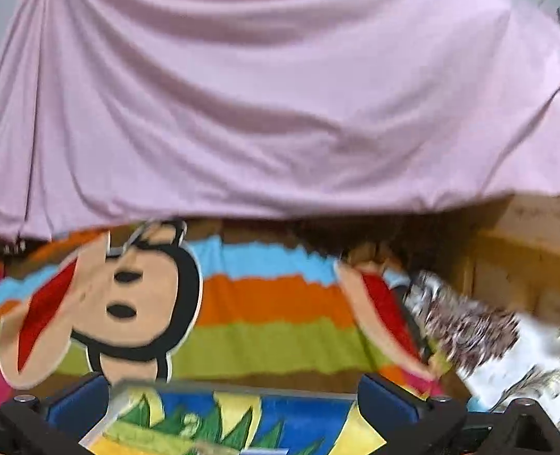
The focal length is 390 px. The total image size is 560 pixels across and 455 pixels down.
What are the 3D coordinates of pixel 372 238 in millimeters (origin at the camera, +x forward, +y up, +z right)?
(798, -20, 195)

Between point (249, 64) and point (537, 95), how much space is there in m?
0.530

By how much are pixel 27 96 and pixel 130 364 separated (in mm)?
788

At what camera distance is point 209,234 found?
2.110 feet

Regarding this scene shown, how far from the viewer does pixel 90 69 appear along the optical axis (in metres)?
0.819

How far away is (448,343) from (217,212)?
0.431m

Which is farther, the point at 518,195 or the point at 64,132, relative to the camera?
the point at 64,132

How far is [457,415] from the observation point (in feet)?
0.255

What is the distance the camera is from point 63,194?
2.513 feet

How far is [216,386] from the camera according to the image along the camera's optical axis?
40.0 centimetres

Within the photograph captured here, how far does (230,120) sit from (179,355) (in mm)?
434

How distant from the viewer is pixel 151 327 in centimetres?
49.9

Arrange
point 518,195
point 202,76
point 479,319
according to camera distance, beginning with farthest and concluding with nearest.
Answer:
point 202,76 → point 518,195 → point 479,319

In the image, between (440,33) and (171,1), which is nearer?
(440,33)

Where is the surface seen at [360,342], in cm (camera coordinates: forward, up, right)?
(46.5, -14.1, 10.4)

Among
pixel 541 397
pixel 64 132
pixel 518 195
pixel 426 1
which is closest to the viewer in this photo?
pixel 541 397

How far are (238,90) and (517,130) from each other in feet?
1.630

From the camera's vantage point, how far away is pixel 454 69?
1.903ft

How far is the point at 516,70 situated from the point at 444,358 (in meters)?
0.512

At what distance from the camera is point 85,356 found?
0.444 metres

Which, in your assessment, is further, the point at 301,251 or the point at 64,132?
the point at 64,132

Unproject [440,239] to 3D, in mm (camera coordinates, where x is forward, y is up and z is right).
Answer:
(759, -16, 335)
